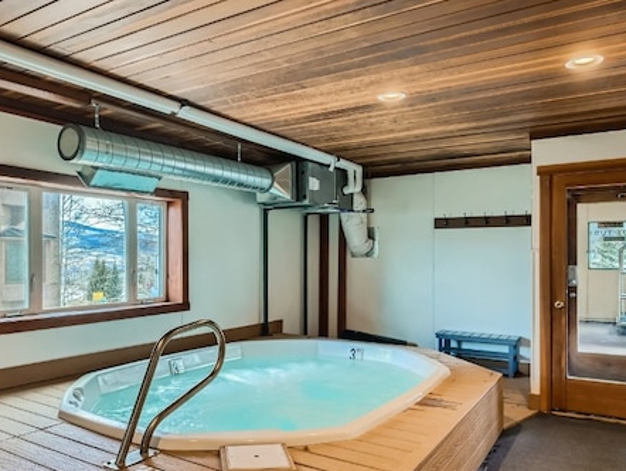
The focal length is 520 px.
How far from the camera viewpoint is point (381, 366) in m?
4.53

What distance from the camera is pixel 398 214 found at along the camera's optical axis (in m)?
6.23

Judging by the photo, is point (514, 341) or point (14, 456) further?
point (514, 341)

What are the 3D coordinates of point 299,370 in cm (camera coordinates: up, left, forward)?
(-123, 13, 470)

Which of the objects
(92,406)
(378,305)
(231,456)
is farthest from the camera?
(378,305)

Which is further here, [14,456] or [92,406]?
[92,406]

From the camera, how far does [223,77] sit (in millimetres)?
2929

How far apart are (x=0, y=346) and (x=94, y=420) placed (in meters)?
1.21

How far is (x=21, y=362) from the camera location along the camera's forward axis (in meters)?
3.31

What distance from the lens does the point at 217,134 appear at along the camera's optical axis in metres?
4.21

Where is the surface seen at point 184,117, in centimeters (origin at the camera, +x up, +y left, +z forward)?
(78, 85, 345)

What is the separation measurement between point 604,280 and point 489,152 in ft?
5.11

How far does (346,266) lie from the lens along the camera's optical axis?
6511 mm

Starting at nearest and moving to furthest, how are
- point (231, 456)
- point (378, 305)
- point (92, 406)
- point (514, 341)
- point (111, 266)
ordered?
point (231, 456) → point (92, 406) → point (111, 266) → point (514, 341) → point (378, 305)

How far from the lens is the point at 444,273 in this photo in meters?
5.96

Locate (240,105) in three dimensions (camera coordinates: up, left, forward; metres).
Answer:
(0.85, 0.49, 3.48)

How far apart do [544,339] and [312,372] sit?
1.95m

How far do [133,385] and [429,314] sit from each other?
3521mm

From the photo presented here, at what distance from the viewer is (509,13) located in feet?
7.36

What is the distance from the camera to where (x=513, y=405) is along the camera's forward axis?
14.5ft

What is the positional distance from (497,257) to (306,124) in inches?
112

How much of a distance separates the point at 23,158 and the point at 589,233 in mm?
4268

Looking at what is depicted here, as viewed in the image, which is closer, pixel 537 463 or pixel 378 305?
pixel 537 463
